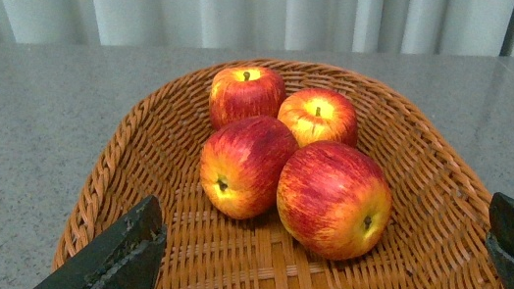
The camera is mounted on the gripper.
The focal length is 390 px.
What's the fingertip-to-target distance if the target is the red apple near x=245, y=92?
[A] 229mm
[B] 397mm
[A] 229mm
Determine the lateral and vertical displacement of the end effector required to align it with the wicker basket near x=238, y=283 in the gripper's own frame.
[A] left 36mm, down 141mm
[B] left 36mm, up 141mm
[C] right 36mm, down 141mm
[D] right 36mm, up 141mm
[A] left 36mm, down 141mm
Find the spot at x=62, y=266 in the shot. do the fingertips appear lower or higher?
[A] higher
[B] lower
[A] higher
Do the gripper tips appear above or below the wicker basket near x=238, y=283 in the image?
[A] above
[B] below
[A] above
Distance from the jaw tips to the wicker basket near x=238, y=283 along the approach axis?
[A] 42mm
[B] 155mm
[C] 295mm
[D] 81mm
[D] 81mm
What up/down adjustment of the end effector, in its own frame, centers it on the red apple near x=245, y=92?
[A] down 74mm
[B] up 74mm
[A] down 74mm
